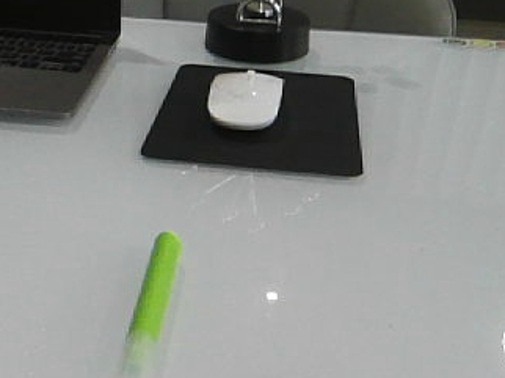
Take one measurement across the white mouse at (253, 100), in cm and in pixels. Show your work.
Actual size ≈ 5.7 cm
Endpoints: (207, 100), (279, 100)
Apparent size = 279 − 207 = 72 px
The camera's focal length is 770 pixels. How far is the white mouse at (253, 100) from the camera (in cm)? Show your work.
Distance = focal length × actual size ÷ apparent size = 770 × 5.7 ÷ 72 = 61.0 cm
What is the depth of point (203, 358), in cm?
38.2
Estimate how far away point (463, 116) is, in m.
0.665
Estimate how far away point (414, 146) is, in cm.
60.7
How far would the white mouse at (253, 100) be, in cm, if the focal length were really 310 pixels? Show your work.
Distance = focal length × actual size ÷ apparent size = 310 × 5.7 ÷ 72 = 24.5 cm
